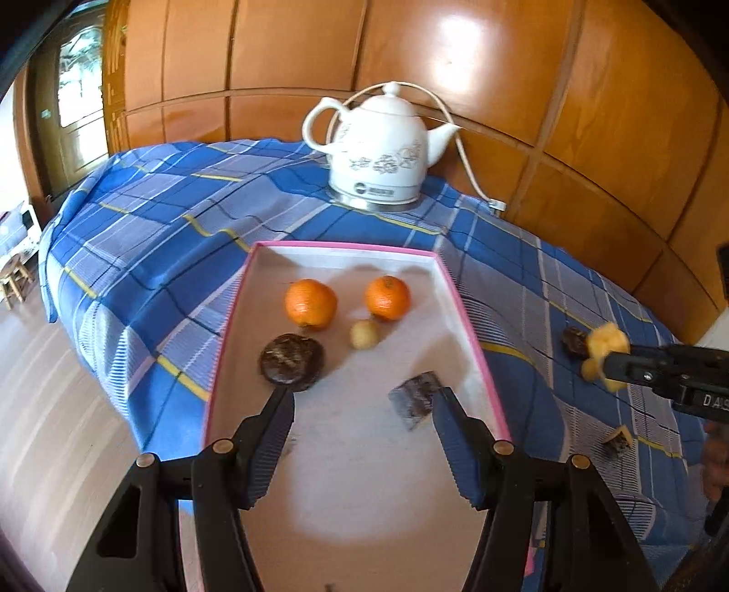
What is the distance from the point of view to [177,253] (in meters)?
0.28

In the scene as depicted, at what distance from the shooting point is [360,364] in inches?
8.47

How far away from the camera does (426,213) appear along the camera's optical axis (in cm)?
41.9

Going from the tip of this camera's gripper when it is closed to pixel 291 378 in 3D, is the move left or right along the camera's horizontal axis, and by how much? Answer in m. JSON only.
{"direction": "left", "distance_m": 0.046}

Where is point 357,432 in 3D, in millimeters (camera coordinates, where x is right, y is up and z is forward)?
(-3, -77, 178)

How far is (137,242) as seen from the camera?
0.29m

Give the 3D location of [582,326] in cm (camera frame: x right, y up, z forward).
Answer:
(31.8, -1.2, 31.1)

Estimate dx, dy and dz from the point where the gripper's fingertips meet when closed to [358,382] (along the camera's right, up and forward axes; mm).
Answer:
(-2, -13, 74)

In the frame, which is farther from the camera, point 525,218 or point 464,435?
point 525,218

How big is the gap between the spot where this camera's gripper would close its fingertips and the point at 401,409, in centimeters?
5.5

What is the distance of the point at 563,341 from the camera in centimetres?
27.2

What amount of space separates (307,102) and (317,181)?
0.887ft

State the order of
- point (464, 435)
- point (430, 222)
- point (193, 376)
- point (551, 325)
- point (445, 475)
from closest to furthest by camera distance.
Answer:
point (464, 435) < point (445, 475) < point (193, 376) < point (551, 325) < point (430, 222)

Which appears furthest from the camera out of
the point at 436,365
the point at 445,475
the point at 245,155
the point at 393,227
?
the point at 245,155

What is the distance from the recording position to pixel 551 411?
190 mm

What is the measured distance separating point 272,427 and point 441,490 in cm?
13.4

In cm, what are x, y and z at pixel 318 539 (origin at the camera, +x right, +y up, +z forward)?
(-2.6, -13.2, 12.6)

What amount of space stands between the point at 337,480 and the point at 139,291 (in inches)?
10.57

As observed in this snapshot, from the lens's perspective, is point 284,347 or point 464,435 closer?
point 464,435

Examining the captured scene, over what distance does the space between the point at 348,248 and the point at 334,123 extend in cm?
43.2

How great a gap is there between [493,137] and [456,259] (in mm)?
319

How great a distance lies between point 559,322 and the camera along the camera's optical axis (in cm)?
30.6

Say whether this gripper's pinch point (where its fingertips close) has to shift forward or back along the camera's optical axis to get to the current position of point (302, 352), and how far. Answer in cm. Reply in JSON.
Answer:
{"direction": "forward", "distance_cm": 5.5}

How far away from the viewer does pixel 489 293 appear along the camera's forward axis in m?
0.30

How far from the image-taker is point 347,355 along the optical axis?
0.22 m

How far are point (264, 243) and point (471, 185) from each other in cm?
44.2

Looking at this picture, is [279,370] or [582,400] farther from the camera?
[582,400]
